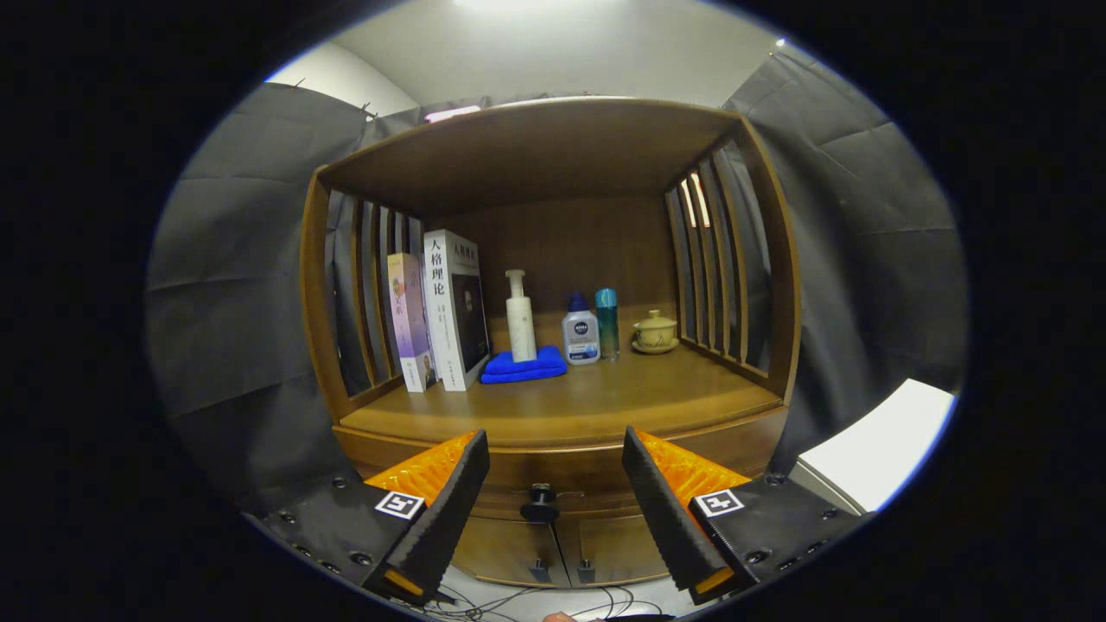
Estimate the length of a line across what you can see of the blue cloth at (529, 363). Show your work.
Real size ≈ 12.2 cm
Edge pixels: (484, 370), (562, 359)
Apparent size = √((562 - 484)² + (370 - 359)²) = 79 px
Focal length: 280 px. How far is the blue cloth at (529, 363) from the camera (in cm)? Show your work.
Distance from the camera = focal length · real size / apparent size = 280 · 12.2 / 79 = 43.2 cm
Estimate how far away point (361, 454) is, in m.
0.253
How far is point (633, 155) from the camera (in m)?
0.339
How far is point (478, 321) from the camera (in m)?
0.485
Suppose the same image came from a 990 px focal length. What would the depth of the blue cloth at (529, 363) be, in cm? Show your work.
Distance from the camera = focal length · real size / apparent size = 990 · 12.2 / 79 = 152.9 cm
